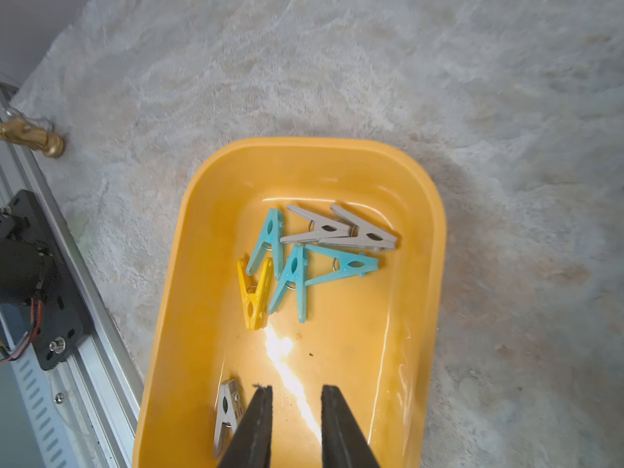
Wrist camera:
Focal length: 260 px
| pixel (0,121) camera range | 36.9 centimeters |
| deeper object, pixel (354,133) vs pixel (348,424) | pixel (354,133) |
| camera range to pixel (41,155) | 33.0 centimeters |
| deeper object, pixel (67,36) vs pixel (495,150) | pixel (67,36) |
| spatial distance pixel (0,121) to pixel (348,424) | 59.3 centimeters |
| distance between pixel (41,155) and pixel (271,223) | 35.3 centimeters |
| d(pixel (495,150), pixel (67,36)) | 53.3 centimeters |
